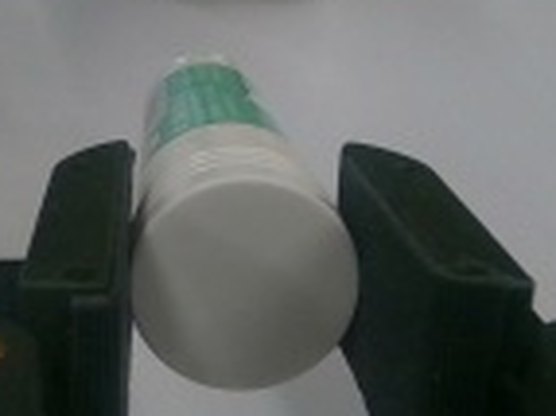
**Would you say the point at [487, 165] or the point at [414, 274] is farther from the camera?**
the point at [487, 165]

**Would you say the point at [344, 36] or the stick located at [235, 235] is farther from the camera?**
the point at [344, 36]

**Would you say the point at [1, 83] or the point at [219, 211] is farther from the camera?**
the point at [1, 83]

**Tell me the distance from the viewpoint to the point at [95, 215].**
0.079 metres

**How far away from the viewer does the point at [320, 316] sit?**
0.088 metres

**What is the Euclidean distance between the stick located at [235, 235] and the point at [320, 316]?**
0.013 metres

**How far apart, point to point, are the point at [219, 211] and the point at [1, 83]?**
0.232 metres

